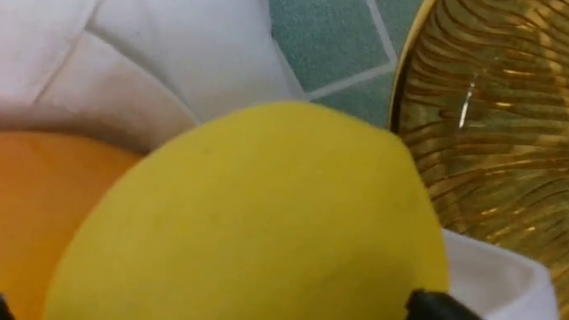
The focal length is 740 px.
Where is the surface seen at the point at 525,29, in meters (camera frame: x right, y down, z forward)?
(0.075, -0.041, 0.245)

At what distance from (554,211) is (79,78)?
0.510 ft

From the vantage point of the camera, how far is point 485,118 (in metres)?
0.242

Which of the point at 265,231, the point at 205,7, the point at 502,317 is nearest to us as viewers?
the point at 265,231

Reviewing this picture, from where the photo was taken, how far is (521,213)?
24.2cm

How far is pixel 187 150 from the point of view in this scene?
0.112 metres

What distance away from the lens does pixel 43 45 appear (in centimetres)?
16.0

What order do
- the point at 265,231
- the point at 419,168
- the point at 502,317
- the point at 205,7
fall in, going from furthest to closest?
the point at 419,168, the point at 205,7, the point at 502,317, the point at 265,231

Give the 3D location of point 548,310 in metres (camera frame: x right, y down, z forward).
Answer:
(0.053, 0.031, 0.158)

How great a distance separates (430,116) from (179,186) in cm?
14.2

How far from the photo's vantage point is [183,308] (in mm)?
104

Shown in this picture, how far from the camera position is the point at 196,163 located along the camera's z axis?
0.111 m

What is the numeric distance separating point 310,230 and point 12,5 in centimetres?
8.9

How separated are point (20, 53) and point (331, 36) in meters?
0.110

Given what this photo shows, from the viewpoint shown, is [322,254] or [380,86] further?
[380,86]

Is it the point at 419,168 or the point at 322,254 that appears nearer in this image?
the point at 322,254

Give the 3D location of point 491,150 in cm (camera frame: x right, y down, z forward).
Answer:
(6.4, -0.3, 24.2)

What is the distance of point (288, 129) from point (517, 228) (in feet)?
0.475

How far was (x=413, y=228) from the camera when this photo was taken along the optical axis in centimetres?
12.3

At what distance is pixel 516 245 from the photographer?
24.1 centimetres

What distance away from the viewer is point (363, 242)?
11.6 cm

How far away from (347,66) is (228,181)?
0.441 ft

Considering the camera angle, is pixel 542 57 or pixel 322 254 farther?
pixel 542 57
